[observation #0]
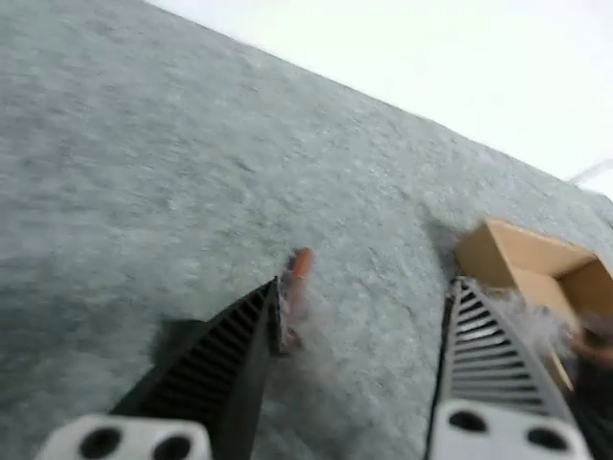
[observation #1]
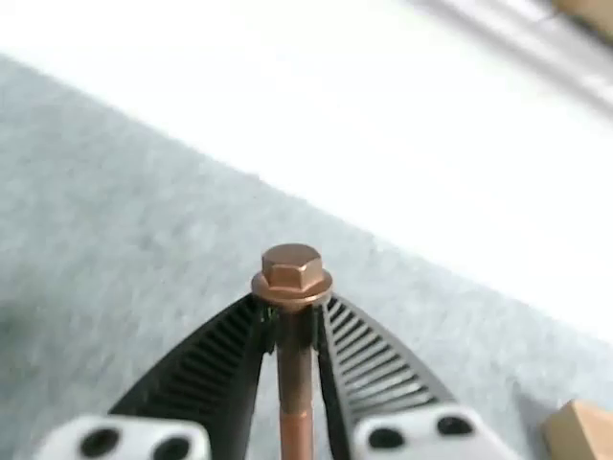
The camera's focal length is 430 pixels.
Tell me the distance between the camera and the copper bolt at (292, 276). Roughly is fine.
12 cm
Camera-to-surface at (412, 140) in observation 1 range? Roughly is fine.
48 cm
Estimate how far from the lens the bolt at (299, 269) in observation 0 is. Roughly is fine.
25 cm
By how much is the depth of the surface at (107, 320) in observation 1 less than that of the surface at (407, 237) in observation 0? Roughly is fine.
6 cm
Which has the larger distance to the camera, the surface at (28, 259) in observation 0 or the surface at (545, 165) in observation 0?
the surface at (545, 165) in observation 0
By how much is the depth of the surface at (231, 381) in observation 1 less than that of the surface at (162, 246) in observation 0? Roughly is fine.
13 cm
